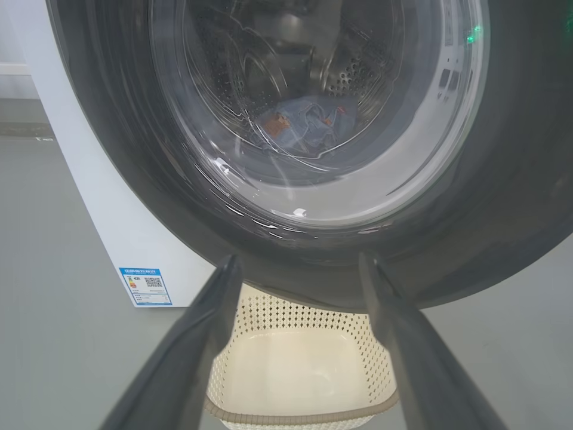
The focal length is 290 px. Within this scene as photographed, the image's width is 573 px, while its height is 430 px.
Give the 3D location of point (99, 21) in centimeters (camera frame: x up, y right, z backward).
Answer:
(17.4, -16.8, -26.6)

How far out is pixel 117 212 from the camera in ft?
1.406

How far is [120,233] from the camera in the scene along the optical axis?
1.484 feet

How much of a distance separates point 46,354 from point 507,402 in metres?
0.772

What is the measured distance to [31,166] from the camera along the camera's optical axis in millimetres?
916

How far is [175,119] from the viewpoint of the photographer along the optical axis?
1.147 ft

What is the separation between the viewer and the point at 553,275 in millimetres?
664

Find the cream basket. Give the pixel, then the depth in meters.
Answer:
(298, 371), 0.509 meters

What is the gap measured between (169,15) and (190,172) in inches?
6.45

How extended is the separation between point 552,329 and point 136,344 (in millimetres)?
800

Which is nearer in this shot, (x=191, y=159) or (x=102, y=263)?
(x=191, y=159)

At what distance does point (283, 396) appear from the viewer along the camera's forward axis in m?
0.476

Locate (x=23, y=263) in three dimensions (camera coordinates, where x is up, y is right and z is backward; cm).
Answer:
(-10.5, -56.6, -66.3)

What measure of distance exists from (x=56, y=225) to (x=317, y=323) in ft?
2.239

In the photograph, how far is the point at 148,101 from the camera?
322 millimetres

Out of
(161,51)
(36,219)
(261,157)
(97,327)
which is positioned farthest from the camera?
(36,219)

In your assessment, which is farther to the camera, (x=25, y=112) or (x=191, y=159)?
(x=25, y=112)

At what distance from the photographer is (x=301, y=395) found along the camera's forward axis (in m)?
0.477
